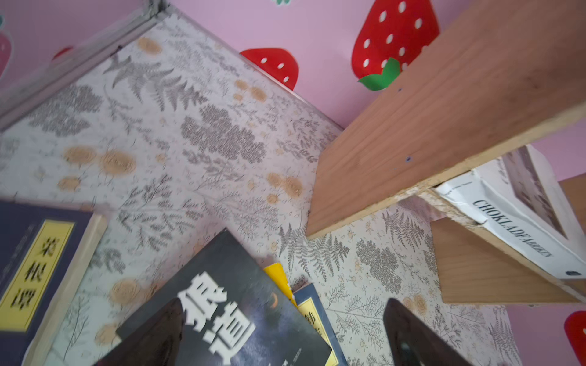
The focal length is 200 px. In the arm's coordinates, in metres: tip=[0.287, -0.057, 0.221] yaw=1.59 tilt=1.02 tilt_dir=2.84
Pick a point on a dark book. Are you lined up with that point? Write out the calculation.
Dark book: pixel (49, 239)
Where the gripper would land if it went straight down: (210, 308)
Gap right in the image ≈ -0.167 m
Gap up in the image ≈ 0.061 m
Image right, in the arm's axes = (cos(yaw), sin(yaw)) = (cos(1.59), sin(1.59)) = (-0.019, 1.000)
Image up, in the arm's axes = (-sin(yaw), cos(yaw)) = (-1.000, -0.019)
Move = gap right × image right + gap up × image up = -0.167 × (-0.019, 1.000) + 0.061 × (-1.000, -0.019) = (-0.058, -0.168) m
Target = tip + move = (0.287, -0.057) + (-0.058, -0.168) = (0.229, -0.225) m
Distance to move = √((-0.058)² + (-0.168)²) = 0.178 m
Lined up (within 0.02 m)? 0.178 ≥ 0.02, so no
